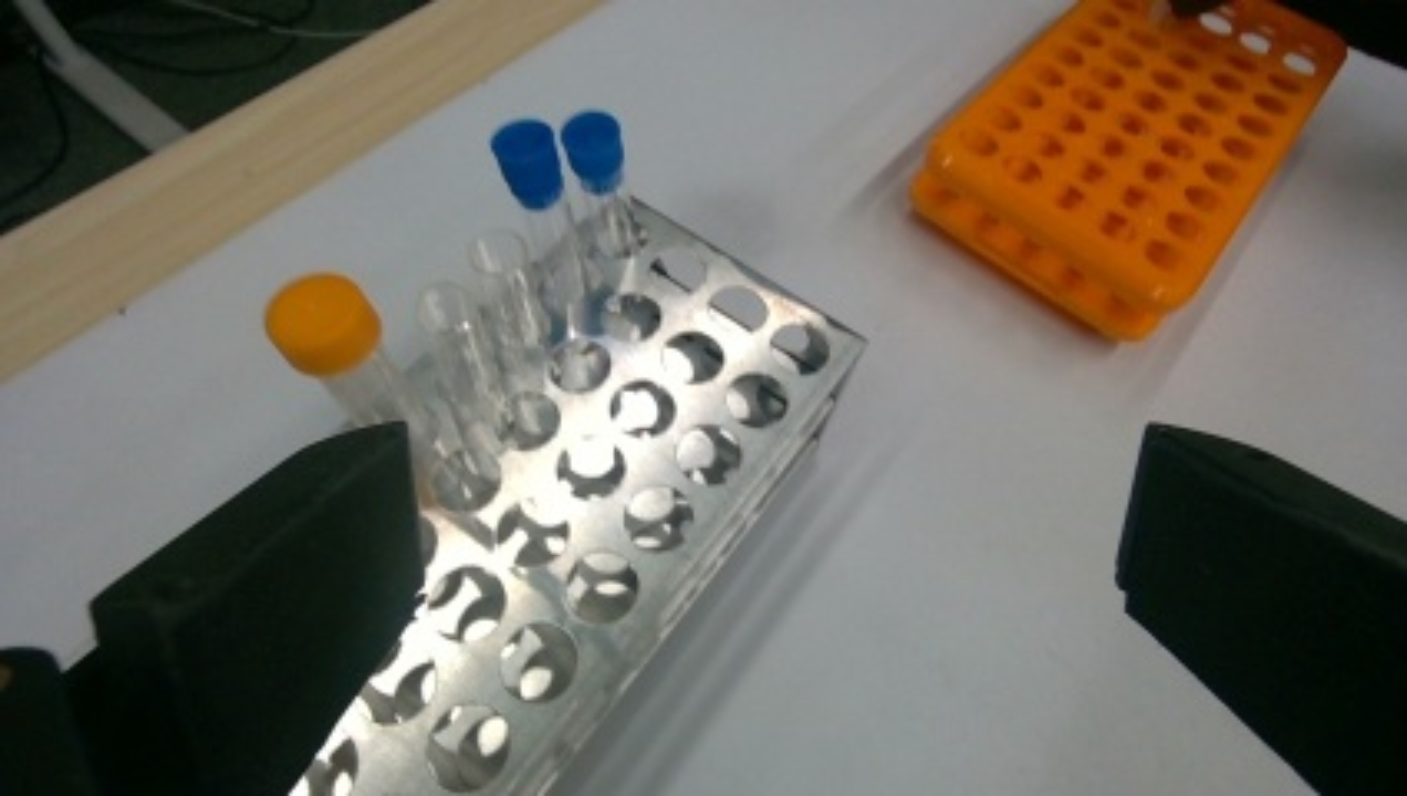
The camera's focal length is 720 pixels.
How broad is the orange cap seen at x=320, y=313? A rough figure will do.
2 cm

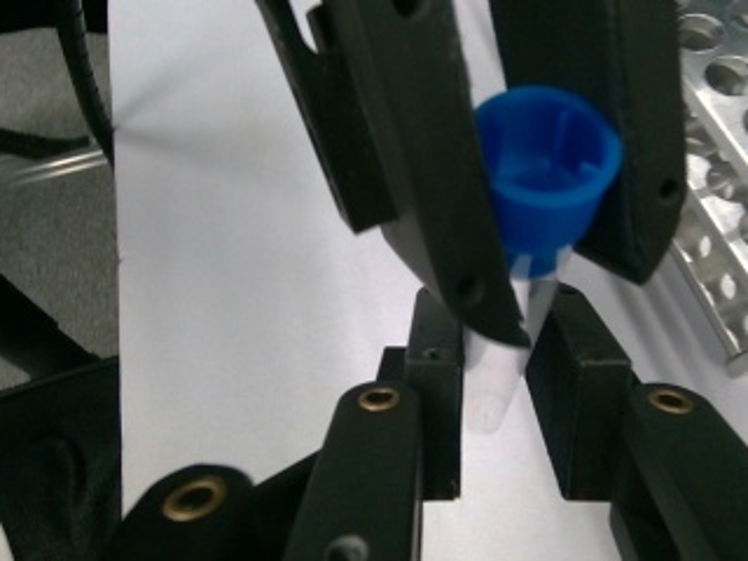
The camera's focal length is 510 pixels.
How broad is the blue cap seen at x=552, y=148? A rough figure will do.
1 cm

